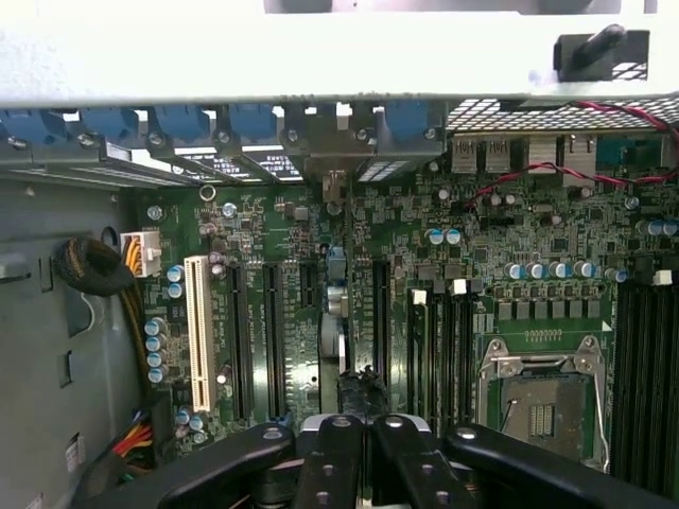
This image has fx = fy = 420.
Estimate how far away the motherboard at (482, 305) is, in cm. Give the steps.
Real size ≈ 30.5 cm
Endpoints: (143, 292), (669, 313)
Apparent size = √((669 − 143)² + (313 − 292)²) = 526 px
Depth = focal length × real size ÷ apparent size = 420 × 30.5 ÷ 526 = 24.4 cm
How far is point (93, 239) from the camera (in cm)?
19.5
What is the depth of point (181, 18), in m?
0.08
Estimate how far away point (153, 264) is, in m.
0.22
